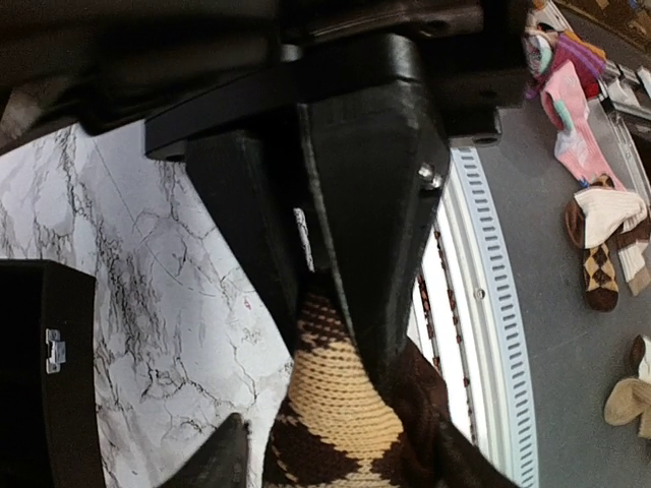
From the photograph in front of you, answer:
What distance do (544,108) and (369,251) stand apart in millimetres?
469

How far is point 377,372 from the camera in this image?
0.079 meters

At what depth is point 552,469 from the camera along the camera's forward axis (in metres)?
0.294

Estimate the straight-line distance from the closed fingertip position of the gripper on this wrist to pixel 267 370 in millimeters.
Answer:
192

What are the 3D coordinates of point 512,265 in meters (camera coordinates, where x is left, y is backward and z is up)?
(-0.196, -0.339, -0.016)

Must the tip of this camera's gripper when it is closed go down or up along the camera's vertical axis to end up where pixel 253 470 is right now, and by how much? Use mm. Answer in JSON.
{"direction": "down", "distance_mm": 134}

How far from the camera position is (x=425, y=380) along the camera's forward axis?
0.313ft

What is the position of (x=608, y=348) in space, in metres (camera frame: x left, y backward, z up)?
(-0.371, -0.346, -0.131)

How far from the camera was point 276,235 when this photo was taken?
7.3 centimetres

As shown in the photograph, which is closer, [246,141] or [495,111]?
[246,141]

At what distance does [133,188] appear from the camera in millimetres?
283

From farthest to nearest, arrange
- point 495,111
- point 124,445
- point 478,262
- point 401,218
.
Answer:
point 478,262, point 124,445, point 495,111, point 401,218

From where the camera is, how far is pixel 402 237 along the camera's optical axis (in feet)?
0.209

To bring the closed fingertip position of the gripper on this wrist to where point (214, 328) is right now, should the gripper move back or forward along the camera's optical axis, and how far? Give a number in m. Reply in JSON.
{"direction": "forward", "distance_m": 0.177}

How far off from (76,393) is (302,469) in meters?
0.244

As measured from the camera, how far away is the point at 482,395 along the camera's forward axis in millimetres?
300

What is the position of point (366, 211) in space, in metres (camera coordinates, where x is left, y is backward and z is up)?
(-0.006, -0.062, 0.007)

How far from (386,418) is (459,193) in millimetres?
314

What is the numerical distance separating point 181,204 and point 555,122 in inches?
18.99

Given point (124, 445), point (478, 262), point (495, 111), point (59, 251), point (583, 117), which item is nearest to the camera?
point (495, 111)

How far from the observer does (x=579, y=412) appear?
1.039 ft

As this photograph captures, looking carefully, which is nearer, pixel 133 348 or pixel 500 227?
pixel 133 348

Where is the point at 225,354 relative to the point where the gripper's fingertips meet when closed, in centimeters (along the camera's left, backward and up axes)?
(9.0, -17.4, -3.3)

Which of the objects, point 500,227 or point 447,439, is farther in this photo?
point 500,227

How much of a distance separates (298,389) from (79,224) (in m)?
0.305

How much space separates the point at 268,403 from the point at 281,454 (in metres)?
0.208

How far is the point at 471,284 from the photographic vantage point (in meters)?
0.325
